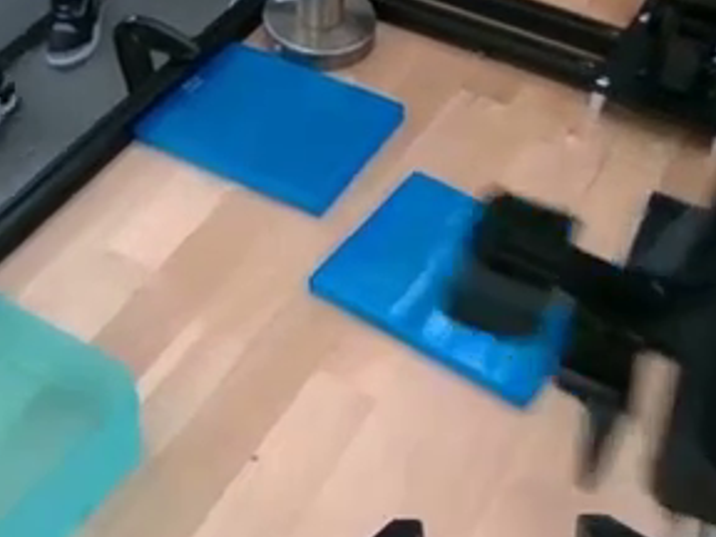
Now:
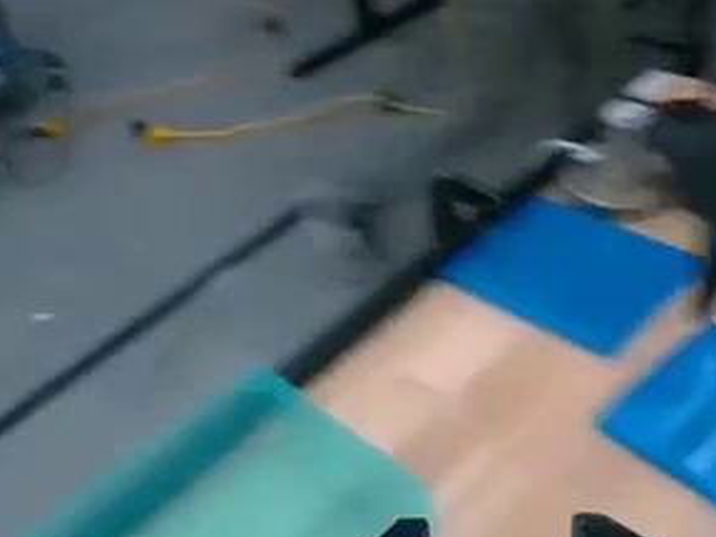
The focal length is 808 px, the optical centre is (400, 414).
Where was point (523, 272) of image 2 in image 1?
[225, 128]
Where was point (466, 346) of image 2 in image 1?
[168, 215]
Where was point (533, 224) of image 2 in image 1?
[232, 74]
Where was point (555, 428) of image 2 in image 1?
[268, 295]
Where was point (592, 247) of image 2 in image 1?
[297, 99]
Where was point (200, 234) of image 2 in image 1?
out of view
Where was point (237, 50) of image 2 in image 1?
out of view
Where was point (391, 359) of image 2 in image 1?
[85, 233]
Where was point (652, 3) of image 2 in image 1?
out of view
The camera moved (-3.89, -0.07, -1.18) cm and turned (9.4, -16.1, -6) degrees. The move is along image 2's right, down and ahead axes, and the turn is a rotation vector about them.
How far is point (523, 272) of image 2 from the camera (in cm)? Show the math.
Match in image 1: (225, 128)
Lens distortion: small
Corrected for the turn = (225, 128) rotated by (-9.4, 16.1, 6) degrees = (480, 270)
Shift in x = 480 - 523 = -43 px
Pixels from centre = 480 - 400 = 80 px
Depth = (focal length * move right - pixels from centre * move ahead) / shift = (808 * (-3.89) - 80 * (-1.18)) / (-43) = (-3143.12 - (-94.4)) / (-43) = -3048.72 / (-43) = 70.9 cm
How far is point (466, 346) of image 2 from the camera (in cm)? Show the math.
Match in image 1: (168, 215)
Lens distortion: small
Corrected for the turn = (168, 215) rotated by (-9.4, 16.1, 6) degrees = (418, 346)
Shift in x = 418 - 466 = -48 px
Pixels from centre = 418 - 400 = 18 px
Depth = (focal length * move right - pixels from centre * move ahead) / shift = (808 * (-3.89) - 18 * (-1.18)) / (-48) = (-3143.12 - (-21.24)) / (-48) = -3121.88 / (-48) = 65.0 cm
